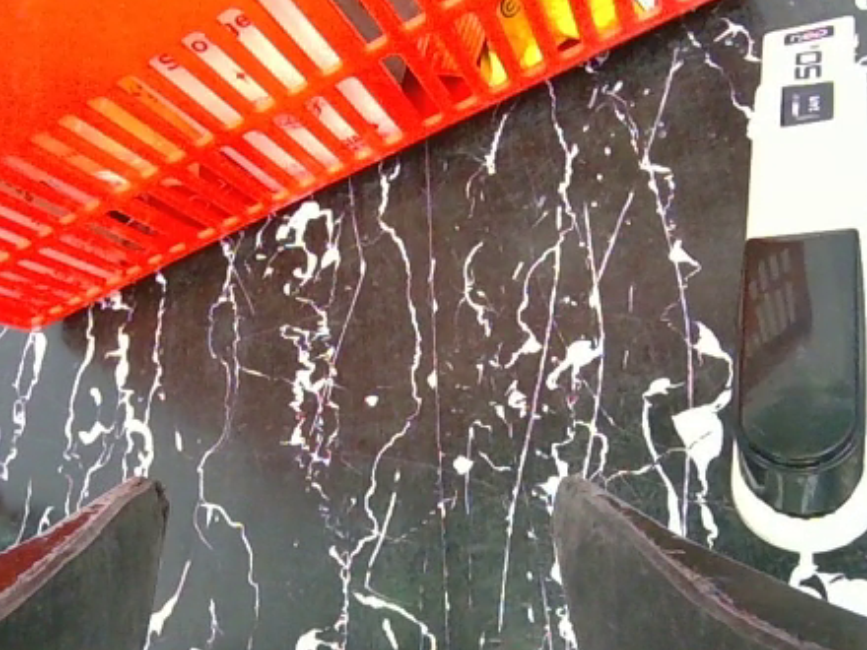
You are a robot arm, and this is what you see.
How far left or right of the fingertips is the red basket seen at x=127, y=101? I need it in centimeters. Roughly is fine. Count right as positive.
-8

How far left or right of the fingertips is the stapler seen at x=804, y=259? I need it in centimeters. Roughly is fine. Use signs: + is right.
11

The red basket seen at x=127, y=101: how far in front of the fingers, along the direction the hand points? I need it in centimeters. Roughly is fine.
17

